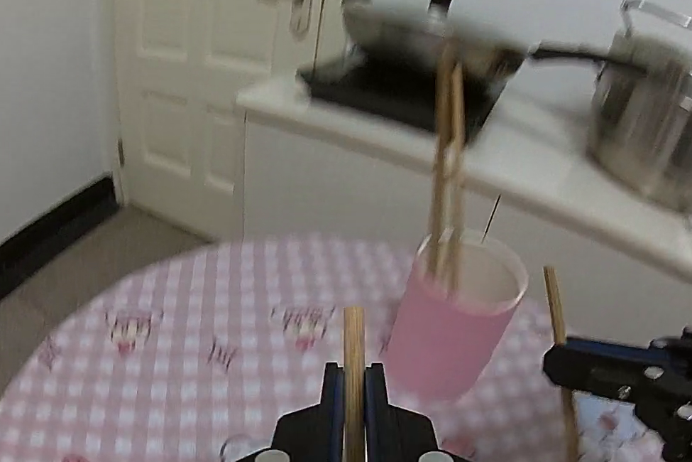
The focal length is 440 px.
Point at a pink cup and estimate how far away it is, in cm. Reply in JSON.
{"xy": [443, 340], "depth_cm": 29.0}
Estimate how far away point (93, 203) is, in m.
1.574
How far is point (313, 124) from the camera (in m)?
0.575
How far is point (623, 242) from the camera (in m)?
0.479
